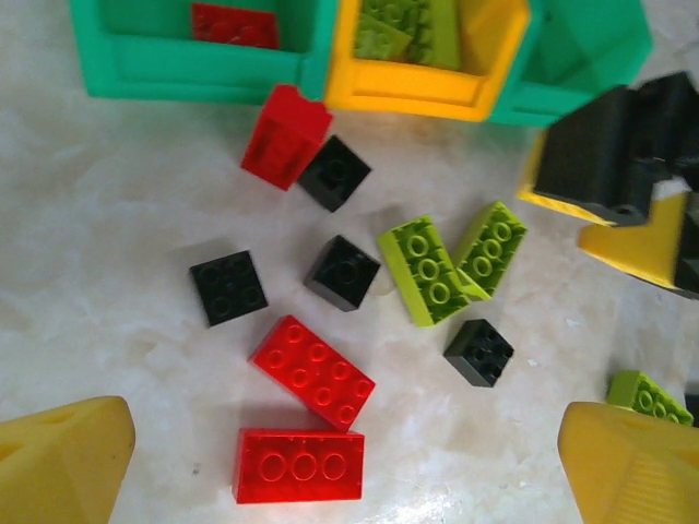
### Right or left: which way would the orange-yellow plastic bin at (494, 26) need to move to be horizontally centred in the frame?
Left

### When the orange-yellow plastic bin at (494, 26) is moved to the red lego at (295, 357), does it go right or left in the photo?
Left

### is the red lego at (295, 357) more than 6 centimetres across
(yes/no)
No

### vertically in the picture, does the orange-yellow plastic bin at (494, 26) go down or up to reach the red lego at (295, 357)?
Down

